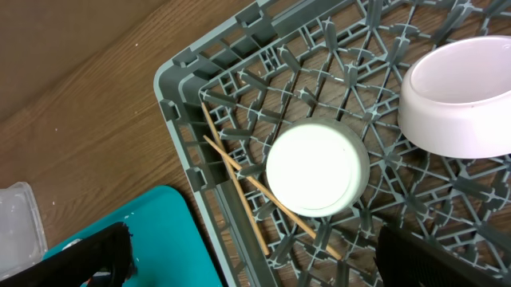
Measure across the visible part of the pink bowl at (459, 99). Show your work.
True span ≈ 10.1 cm
Edge pixels: (454, 42), (454, 157)
Apparent span = 157 - 42 = 115 px
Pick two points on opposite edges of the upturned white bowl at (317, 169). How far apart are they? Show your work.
True span ≈ 9.9 cm
Edge pixels: (289, 126), (344, 208)
Apparent span = sqrt((344 - 289)^2 + (208 - 126)^2) = 99 px
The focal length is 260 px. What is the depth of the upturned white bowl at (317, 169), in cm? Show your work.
Distance = focal length * true span / apparent span = 260 * 9.9 / 99 = 26.0 cm
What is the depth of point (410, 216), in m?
0.31
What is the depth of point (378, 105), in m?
0.32
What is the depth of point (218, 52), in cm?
33.6
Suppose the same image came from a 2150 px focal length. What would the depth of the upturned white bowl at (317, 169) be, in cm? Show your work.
Distance = focal length * true span / apparent span = 2150 * 9.9 / 99 = 215.0 cm
